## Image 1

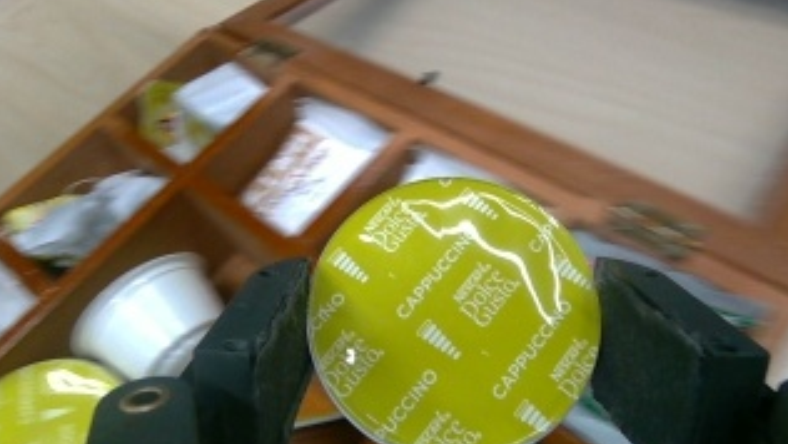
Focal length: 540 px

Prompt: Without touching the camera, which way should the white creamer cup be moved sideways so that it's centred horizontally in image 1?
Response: right

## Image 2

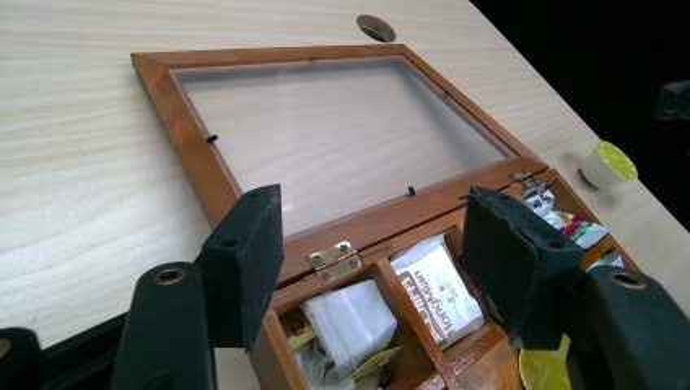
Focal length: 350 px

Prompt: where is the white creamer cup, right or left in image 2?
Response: right

